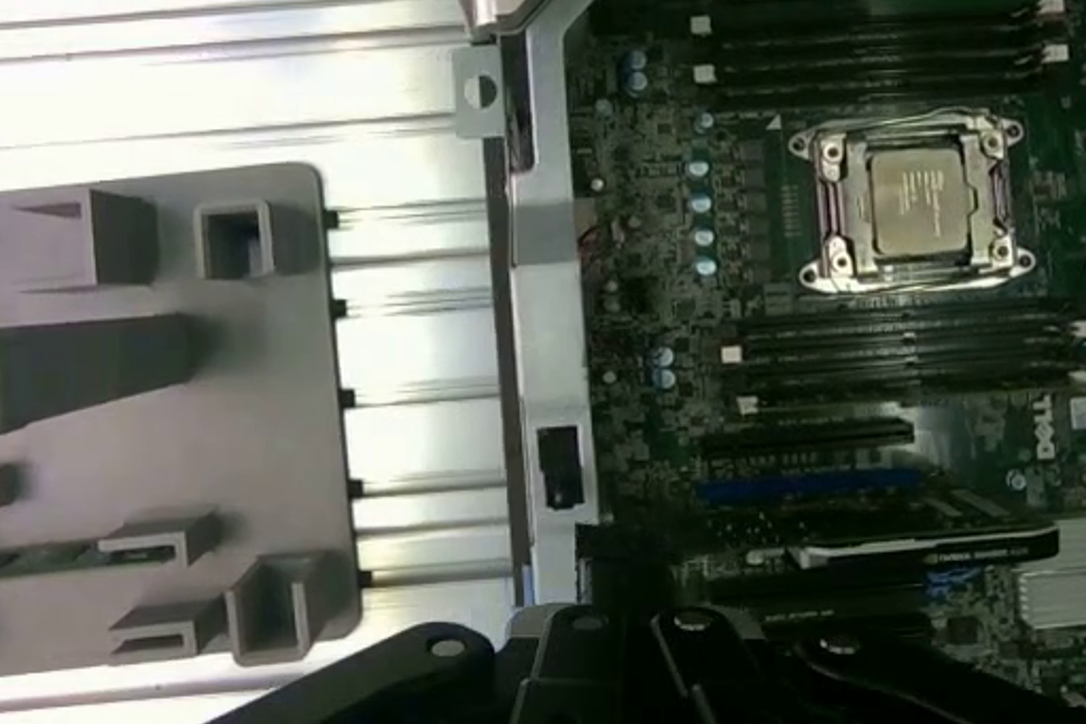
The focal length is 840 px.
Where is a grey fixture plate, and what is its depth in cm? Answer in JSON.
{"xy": [278, 423], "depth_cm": 36.3}
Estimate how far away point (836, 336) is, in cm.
35.5
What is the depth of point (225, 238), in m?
0.340
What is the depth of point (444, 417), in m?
0.370
